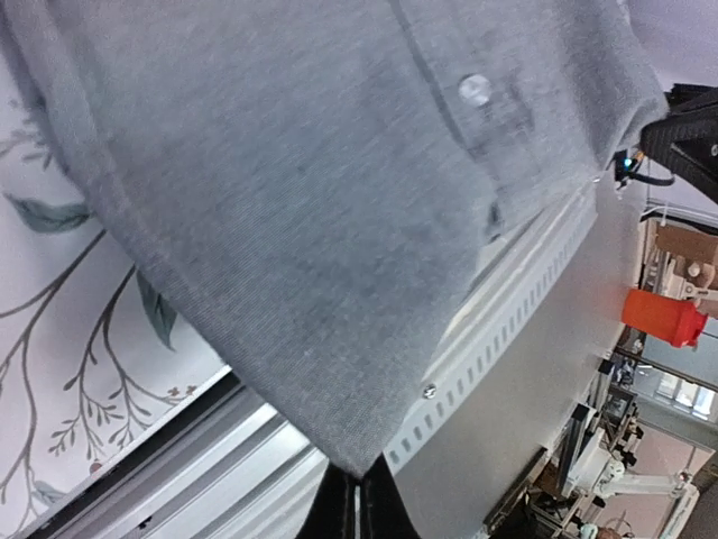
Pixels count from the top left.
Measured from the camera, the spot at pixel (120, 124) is 7.7 cm away.
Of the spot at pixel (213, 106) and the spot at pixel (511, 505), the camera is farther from the spot at pixel (511, 505).
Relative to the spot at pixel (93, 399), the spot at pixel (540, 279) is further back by 18.0 cm.
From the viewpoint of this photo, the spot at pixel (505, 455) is 37.1 cm away.
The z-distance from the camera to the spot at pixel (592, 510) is 220.1 cm.
